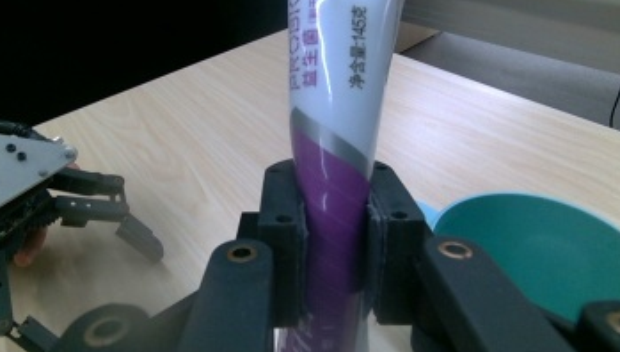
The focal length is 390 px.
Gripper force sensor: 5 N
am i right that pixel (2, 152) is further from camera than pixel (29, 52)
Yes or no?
no
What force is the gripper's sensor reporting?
5 N
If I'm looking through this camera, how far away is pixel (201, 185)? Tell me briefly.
Maybe 37.3 cm.
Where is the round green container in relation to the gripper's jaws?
The green container is to the right of the gripper's jaws, on the wooden surface.
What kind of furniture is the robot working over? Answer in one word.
Table
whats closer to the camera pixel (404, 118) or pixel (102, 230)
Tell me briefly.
It's pixel (102, 230).
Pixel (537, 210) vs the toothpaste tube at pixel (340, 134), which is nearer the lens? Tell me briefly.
The toothpaste tube at pixel (340, 134) is closest.
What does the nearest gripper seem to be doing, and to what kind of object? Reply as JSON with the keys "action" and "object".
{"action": "holding", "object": "tube"}
